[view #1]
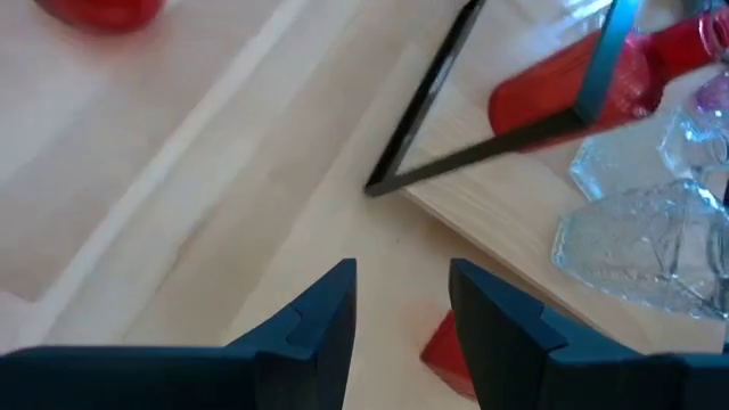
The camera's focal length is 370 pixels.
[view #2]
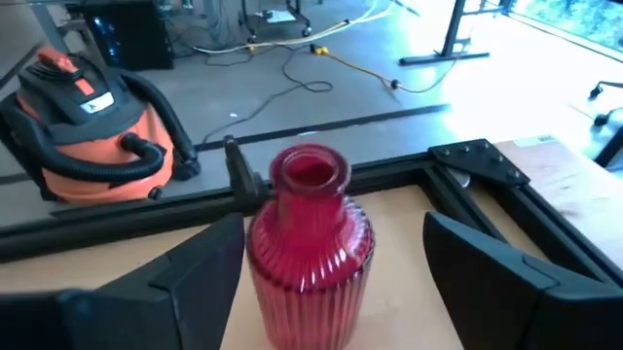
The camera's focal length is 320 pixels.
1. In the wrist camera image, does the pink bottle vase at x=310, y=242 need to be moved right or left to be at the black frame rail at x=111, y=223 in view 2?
left
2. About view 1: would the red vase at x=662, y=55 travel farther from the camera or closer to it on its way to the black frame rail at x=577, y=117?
closer
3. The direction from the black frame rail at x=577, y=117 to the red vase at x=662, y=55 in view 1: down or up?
up
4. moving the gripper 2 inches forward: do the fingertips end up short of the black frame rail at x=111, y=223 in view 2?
yes
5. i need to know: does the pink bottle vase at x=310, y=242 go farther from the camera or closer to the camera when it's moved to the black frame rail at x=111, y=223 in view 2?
farther
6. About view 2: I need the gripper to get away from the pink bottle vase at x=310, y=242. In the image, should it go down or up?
up
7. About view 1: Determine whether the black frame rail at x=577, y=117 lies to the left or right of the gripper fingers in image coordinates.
right
